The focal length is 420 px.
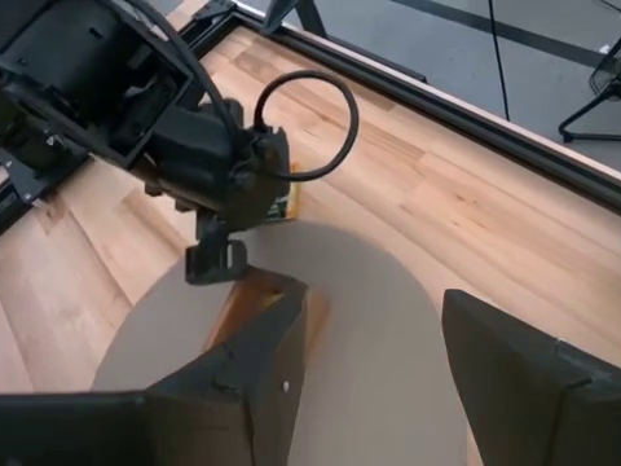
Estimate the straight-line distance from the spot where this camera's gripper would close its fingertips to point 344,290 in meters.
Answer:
0.303

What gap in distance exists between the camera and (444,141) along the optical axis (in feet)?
1.476

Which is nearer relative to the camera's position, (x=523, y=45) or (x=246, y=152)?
(x=246, y=152)

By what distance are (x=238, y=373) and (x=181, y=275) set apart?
0.446 metres

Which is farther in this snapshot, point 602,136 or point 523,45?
point 523,45

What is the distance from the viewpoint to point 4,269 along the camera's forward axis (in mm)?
606

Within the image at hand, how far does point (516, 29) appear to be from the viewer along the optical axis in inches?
63.09

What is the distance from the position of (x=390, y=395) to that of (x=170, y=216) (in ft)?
1.141

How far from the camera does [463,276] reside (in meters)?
0.373

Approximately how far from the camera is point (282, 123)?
55.2 centimetres

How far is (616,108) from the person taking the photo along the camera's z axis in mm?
1292

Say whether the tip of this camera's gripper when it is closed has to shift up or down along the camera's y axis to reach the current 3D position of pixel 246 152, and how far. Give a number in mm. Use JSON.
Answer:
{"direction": "up", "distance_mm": 68}

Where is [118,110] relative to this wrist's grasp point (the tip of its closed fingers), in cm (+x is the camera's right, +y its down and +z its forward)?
(-13.2, -9.2, 15.0)

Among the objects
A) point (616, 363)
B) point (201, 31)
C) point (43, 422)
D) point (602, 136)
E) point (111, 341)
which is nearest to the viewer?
point (43, 422)

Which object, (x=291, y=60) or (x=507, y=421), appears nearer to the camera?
(x=507, y=421)

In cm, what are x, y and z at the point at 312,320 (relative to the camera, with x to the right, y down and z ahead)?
(0.3, 8.4, 40.3)

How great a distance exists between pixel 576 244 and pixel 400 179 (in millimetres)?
180

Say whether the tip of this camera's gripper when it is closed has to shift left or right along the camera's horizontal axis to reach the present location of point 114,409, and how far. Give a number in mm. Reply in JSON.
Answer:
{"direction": "left", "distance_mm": 34}

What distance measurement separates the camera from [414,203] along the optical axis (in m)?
0.426

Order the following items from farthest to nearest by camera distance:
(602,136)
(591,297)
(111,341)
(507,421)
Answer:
(602,136) > (111,341) > (591,297) > (507,421)

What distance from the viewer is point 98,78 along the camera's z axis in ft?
0.785

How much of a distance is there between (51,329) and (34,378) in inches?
2.23

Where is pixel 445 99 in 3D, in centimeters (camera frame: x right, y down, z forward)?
(15.2, -15.0, 46.2)

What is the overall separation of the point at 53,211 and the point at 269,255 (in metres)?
0.373

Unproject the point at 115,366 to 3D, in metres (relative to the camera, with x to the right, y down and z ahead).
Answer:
(-0.207, 0.143, 0.459)

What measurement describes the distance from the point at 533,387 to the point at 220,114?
23.2 cm

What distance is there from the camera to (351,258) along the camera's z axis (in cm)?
42.2
